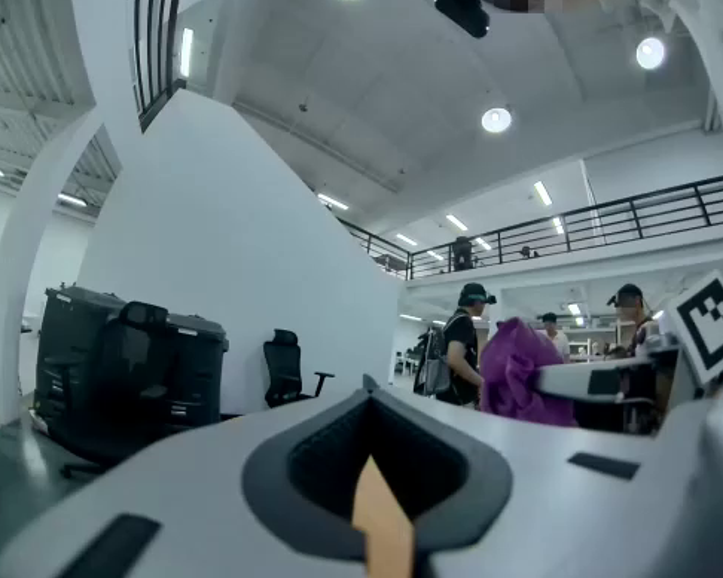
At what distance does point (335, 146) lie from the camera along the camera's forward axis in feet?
18.466

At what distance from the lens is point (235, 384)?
2.092 metres

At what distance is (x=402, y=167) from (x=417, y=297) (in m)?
3.806

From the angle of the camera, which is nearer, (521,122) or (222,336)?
(222,336)

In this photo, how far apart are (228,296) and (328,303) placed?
1195 mm

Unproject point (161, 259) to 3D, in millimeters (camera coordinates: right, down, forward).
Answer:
(-1926, -270, 1747)

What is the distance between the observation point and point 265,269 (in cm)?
238.5

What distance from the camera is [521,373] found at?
0.157 meters

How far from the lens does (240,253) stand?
2.227 m

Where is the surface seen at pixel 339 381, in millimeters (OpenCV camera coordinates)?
(-294, 1246, 2907)

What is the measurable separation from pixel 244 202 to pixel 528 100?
560.8 centimetres

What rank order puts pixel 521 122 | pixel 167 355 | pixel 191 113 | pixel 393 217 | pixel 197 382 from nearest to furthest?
pixel 167 355 → pixel 197 382 → pixel 191 113 → pixel 521 122 → pixel 393 217

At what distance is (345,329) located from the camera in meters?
3.019

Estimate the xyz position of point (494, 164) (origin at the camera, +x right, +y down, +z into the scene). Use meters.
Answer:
(3.037, -2.859, 4.237)

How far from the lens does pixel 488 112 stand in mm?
2903

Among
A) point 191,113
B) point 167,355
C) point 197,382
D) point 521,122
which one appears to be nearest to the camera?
point 167,355

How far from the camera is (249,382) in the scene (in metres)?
2.179

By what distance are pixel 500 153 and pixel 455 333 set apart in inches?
196.21

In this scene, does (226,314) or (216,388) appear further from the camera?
(226,314)

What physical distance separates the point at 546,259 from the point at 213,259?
15.672 feet

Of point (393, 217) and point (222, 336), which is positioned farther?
point (393, 217)

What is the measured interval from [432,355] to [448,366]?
0.117 metres

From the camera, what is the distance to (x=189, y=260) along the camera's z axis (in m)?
1.913
